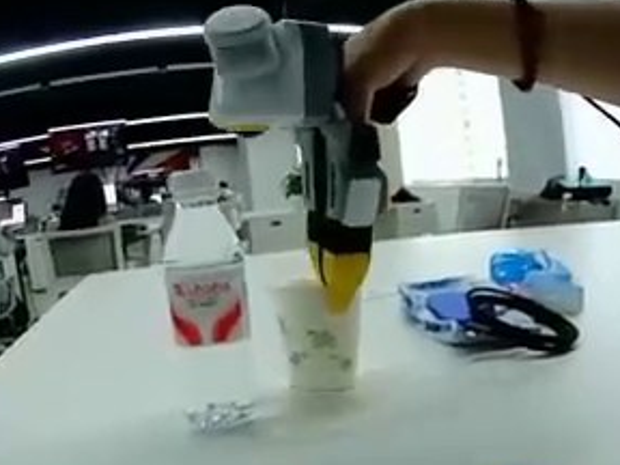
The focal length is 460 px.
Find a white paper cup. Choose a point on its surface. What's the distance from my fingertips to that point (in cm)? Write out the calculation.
Where the fingertips would meet: at (237, 451), depth: about 12.4 cm
White paper cup: at (321, 339), depth: about 34.5 cm
Ahead = object depth - fingertip depth = 34.5 - 12.4 = 22.1 cm
Right of the fingertips: about 6.0 cm
Down from the fingertips: about -0.2 cm
Straight-line distance = sqrt(ahead^2 + right^2 + down^2) = sqrt(22.1^2 + 6.0^2 + (-0.2)^2) = 22.9 cm
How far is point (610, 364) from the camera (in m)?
0.310
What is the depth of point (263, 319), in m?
0.582
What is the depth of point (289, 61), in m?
0.263
